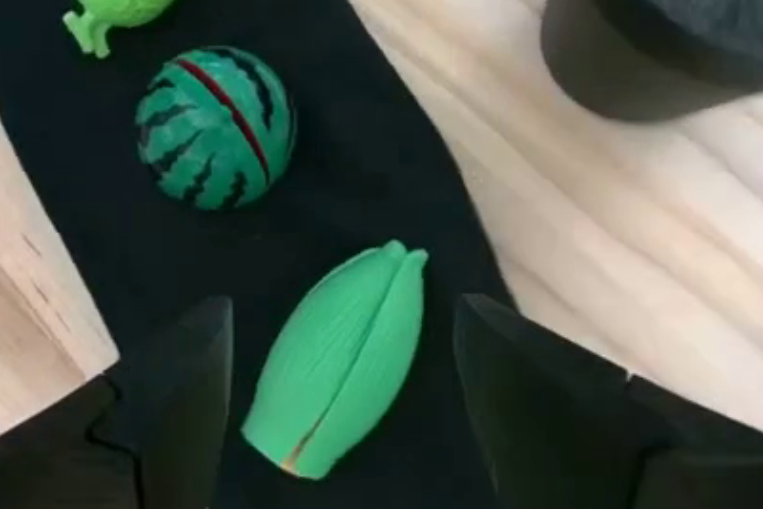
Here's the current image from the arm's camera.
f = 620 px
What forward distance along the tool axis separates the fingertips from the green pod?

~9.3 cm

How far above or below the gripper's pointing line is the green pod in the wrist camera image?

down: 7.0 cm

